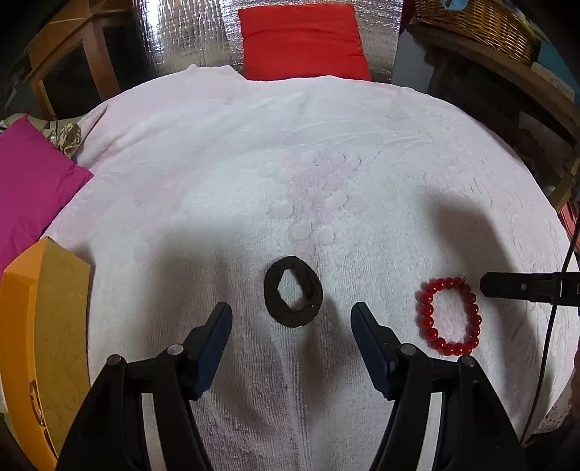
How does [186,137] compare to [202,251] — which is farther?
[186,137]

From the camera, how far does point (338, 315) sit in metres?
0.139

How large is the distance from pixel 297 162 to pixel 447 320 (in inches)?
7.94

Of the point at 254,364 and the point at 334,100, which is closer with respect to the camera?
the point at 254,364

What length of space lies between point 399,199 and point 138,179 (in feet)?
1.022

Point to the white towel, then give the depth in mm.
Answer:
[290, 163], 220 mm

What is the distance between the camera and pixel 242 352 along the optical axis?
13.0 cm

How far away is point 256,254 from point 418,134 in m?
0.300

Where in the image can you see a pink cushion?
(32,188)

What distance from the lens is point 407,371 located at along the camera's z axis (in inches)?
2.42

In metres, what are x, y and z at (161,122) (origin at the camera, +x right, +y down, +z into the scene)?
(-0.254, -0.252, 0.334)

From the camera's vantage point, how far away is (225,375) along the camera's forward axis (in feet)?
0.399

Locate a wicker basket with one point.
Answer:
[471, 21]

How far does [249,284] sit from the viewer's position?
15.5cm

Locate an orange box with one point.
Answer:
(43, 326)

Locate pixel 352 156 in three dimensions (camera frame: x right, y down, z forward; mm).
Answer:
(69, -102, 224)

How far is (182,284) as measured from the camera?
15.6cm

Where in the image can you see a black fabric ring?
(290, 319)

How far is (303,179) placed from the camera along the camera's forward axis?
0.206 meters

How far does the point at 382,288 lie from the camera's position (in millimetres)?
147

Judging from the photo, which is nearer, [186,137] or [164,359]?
[164,359]

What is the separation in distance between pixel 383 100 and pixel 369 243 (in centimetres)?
36.6

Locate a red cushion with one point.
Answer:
[300,39]
